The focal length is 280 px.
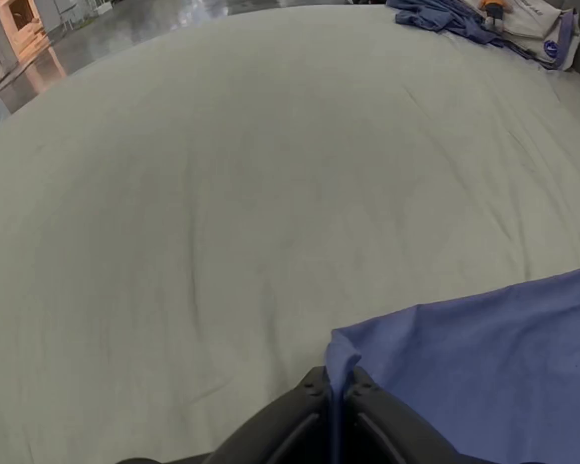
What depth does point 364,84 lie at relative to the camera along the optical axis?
0.34m

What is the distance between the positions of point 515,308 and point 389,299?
0.10m

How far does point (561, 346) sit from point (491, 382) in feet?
0.26

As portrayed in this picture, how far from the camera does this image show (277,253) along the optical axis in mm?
219

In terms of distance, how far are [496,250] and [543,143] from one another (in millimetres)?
223

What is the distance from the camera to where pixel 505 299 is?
16.8 centimetres

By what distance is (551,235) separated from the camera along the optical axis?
198 millimetres

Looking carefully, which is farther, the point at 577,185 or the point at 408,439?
the point at 577,185

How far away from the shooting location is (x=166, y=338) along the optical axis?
193mm

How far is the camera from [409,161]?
257mm

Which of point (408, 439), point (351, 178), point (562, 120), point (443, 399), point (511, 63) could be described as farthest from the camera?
point (511, 63)

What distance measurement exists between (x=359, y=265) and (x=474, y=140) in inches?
8.48

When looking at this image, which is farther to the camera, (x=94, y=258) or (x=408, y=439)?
(x=94, y=258)

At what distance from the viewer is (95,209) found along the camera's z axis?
0.27 metres

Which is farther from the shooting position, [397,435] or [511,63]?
[511,63]

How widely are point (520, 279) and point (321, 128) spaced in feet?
0.81

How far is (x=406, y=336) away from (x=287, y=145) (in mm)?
211

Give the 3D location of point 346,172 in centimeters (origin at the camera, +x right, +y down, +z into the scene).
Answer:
(5.1, -5.6, 25.5)

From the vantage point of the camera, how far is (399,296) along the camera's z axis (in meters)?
0.19

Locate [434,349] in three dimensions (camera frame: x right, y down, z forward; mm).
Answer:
(94, 78, 159)

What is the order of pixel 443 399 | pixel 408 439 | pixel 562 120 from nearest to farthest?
pixel 408 439, pixel 443 399, pixel 562 120

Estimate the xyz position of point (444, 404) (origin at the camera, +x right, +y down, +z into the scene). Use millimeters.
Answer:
(96, 111, 139)

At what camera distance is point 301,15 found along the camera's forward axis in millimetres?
517
